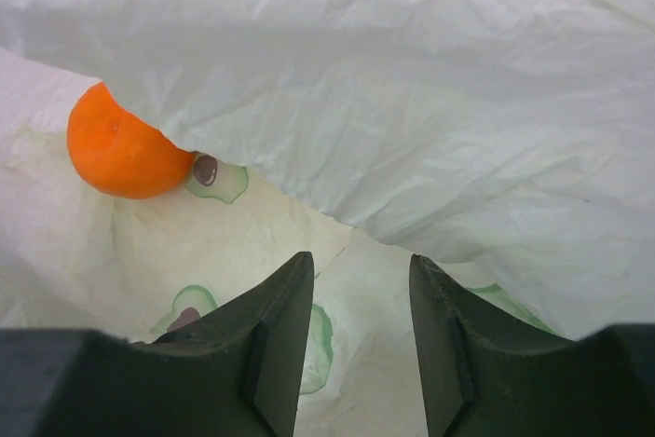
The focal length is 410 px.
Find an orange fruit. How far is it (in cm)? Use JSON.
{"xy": [119, 153], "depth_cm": 24.4}
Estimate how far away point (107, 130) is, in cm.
24.6
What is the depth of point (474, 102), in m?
0.220
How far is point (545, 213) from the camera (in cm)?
20.4
